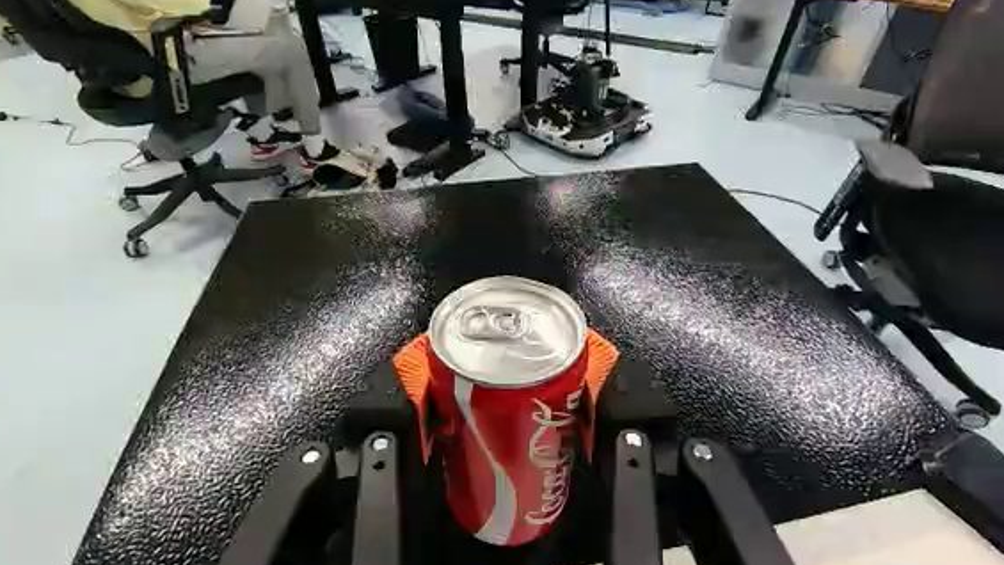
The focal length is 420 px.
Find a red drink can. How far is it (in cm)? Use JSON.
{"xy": [512, 418], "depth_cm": 13.4}
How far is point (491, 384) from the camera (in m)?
0.13
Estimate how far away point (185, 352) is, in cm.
26.4
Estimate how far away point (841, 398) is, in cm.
24.7
